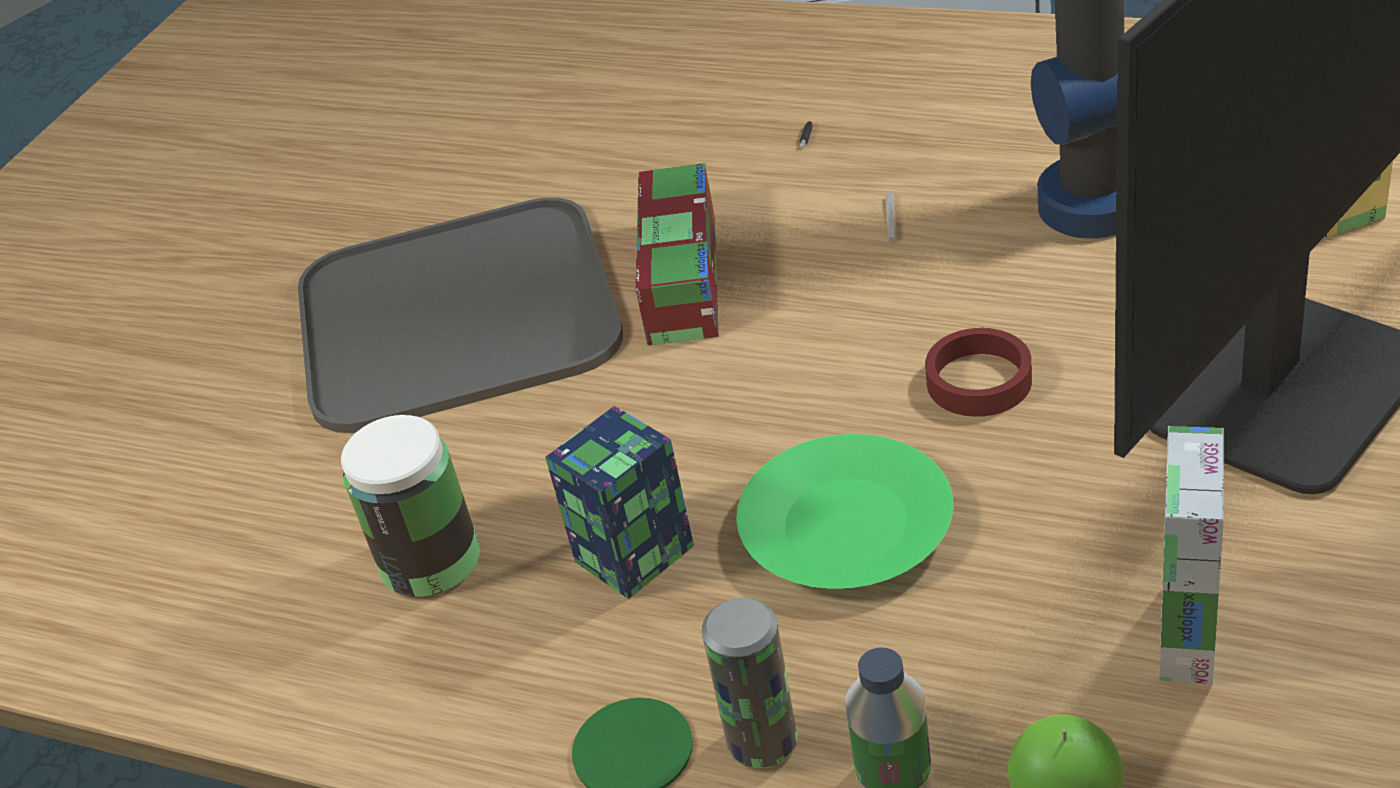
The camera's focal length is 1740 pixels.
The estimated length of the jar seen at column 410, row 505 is 0.15 meters.
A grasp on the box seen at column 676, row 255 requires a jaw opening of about 0.08 meters.
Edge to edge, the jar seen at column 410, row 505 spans 0.09 meters.
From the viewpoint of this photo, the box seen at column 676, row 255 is 1.65 meters away.
